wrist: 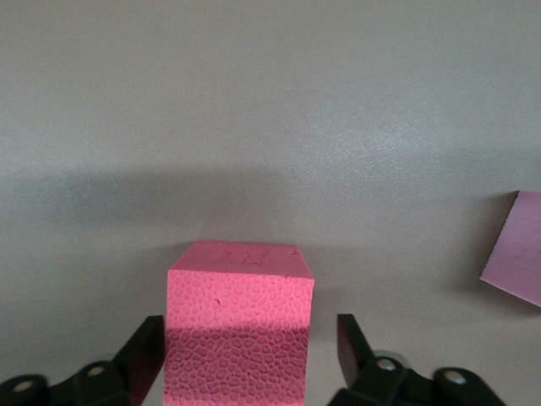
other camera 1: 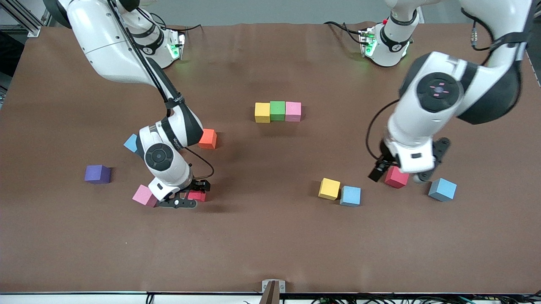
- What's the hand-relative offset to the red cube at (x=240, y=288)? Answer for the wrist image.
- 0.002m left, 0.029m up, 0.029m back
